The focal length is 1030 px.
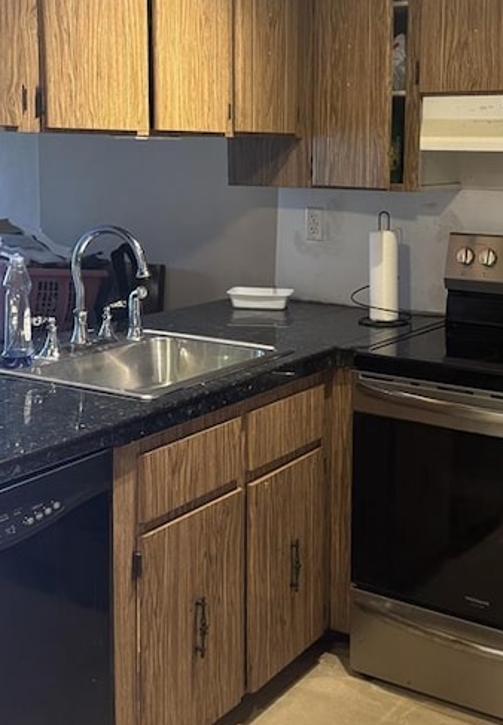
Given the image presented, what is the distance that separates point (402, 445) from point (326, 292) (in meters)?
0.91

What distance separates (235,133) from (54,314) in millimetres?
1017

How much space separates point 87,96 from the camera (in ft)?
7.74

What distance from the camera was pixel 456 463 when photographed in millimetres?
2635

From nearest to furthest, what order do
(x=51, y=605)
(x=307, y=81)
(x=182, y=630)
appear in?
(x=51, y=605)
(x=182, y=630)
(x=307, y=81)

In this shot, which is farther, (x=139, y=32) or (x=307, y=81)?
(x=307, y=81)

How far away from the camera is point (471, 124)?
9.33ft

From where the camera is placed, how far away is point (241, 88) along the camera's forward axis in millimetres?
2878

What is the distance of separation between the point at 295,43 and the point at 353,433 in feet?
3.93

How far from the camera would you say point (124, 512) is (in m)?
2.19

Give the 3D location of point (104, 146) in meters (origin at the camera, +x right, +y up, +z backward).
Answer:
(-0.55, 0.81, -3.82)

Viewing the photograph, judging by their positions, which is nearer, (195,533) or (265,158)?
(195,533)

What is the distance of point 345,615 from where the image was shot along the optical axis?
2.99 metres

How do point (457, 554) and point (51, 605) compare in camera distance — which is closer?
point (51, 605)

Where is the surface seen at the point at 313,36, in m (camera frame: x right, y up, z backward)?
(0.19, 1.01, -3.11)

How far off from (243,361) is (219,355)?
18 cm

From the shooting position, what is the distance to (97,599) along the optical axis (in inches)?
84.8

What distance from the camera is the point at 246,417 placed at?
2.54 m

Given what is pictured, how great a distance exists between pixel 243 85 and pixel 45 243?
146 centimetres

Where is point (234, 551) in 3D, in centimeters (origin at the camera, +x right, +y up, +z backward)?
(-4, -45, -257)

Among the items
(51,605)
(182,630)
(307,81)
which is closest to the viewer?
(51,605)

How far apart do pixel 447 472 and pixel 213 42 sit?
51.3 inches

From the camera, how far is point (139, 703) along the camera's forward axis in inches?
91.0
